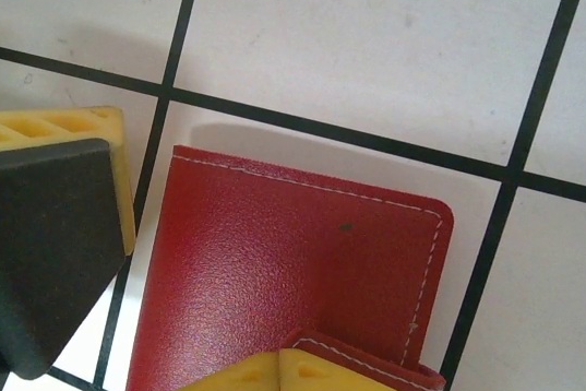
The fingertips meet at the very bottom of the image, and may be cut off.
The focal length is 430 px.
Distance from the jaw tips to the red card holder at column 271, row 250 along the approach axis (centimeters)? 2.3 cm more.
